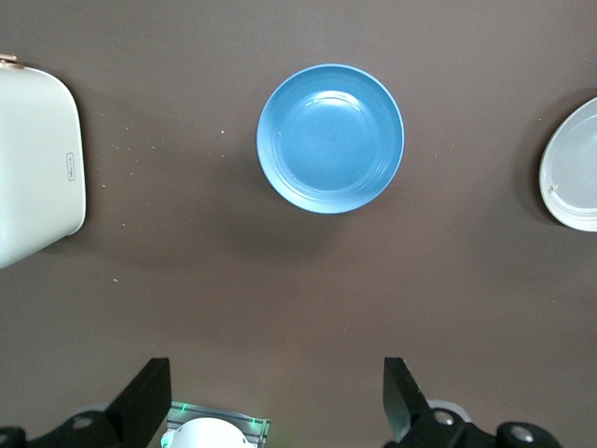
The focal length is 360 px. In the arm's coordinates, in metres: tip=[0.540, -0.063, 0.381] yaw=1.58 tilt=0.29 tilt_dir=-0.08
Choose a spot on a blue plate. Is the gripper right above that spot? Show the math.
Blue plate: at (330, 130)
Spot straight below the gripper: (300, 173)
Error right in the picture ≈ 0.042 m
Error up in the picture ≈ 0.060 m
Picture right, in the arm's axes = (cos(yaw), sin(yaw)) = (cos(1.58), sin(1.58)) = (-0.009, 1.000)
Picture up, in the arm's axes = (-sin(yaw), cos(yaw)) = (-1.000, -0.009)
Move = error right · picture right + error up · picture up = 0.042 · (-0.009, 1.000) + 0.060 · (-1.000, -0.009) = (-0.060, 0.041) m
New position = tip + move = (0.540, -0.063) + (-0.060, 0.041) = (0.480, -0.022) m
Distance to move = √((-0.060)² + 0.041²) = 0.073 m
Lined up (within 0.02 m)? 0.073 ≥ 0.02, so no
